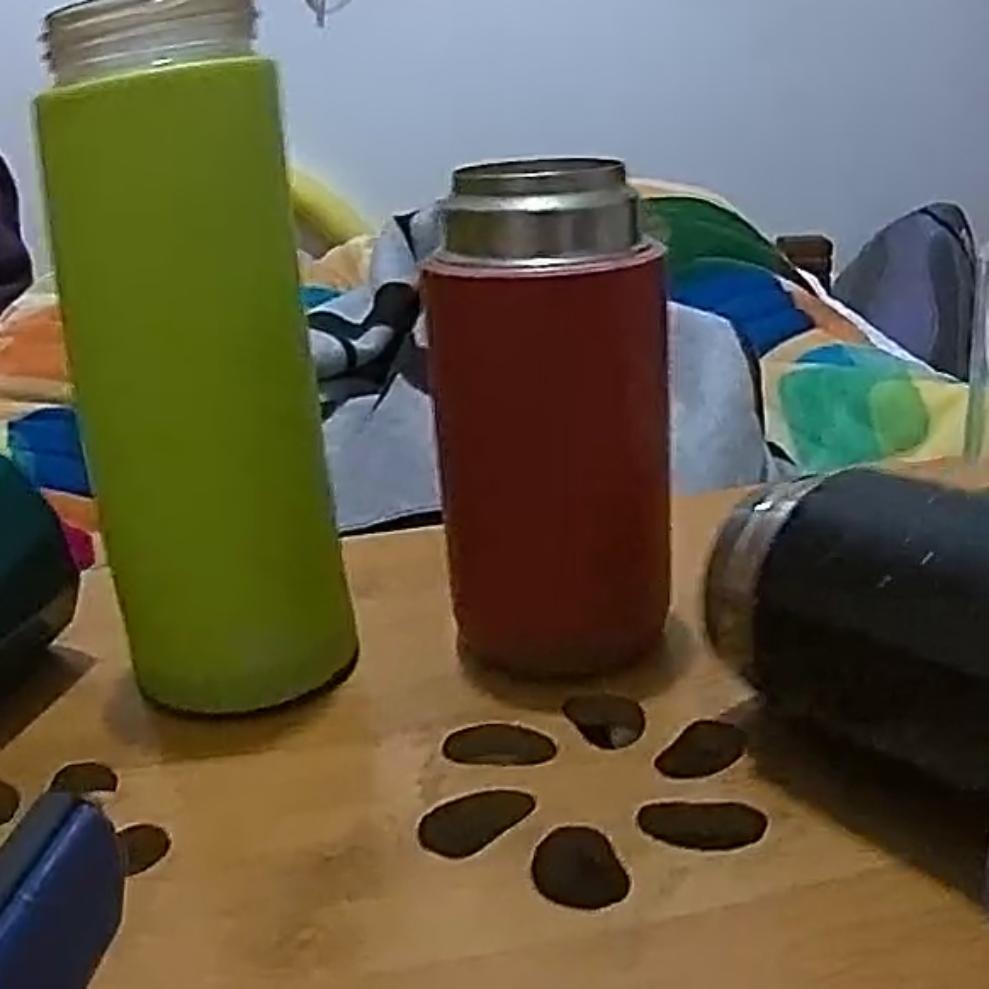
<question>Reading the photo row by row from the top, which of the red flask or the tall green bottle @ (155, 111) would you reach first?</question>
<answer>The tall green bottle.</answer>
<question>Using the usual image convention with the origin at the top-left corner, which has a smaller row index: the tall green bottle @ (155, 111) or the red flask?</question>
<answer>The tall green bottle.</answer>
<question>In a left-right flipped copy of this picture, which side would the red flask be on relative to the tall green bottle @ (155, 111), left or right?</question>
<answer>Left.</answer>
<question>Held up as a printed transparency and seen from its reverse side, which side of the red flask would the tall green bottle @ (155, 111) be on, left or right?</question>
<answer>Right.</answer>
